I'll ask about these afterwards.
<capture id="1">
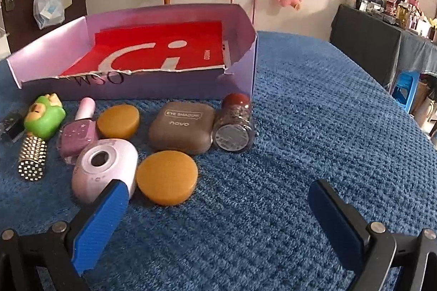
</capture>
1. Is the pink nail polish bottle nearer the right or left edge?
left
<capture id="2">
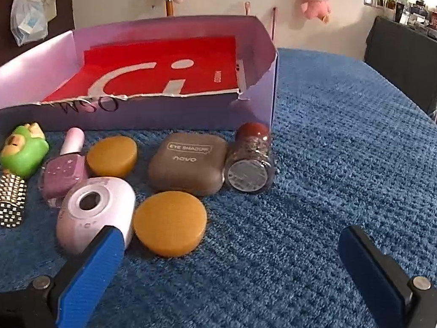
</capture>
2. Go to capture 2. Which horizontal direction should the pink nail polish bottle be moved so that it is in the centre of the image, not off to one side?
right
